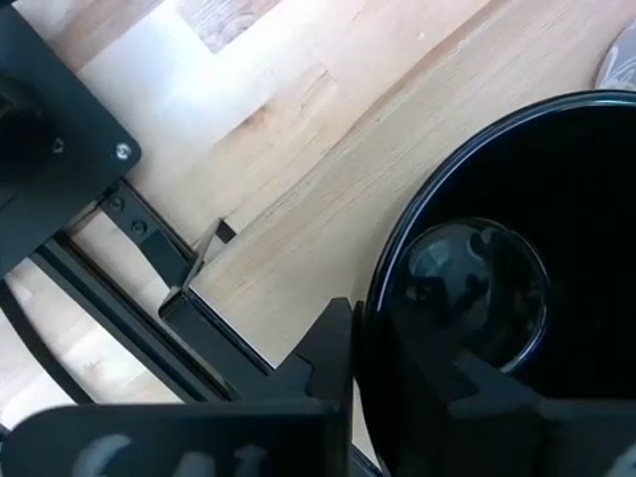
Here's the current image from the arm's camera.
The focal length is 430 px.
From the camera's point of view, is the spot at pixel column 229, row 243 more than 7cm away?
Yes.

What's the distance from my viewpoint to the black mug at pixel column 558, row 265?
It's about 15.7cm away.

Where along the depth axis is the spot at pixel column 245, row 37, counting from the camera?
Looks like 28.7cm.

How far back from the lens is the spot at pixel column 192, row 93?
Approximately 28.8cm.

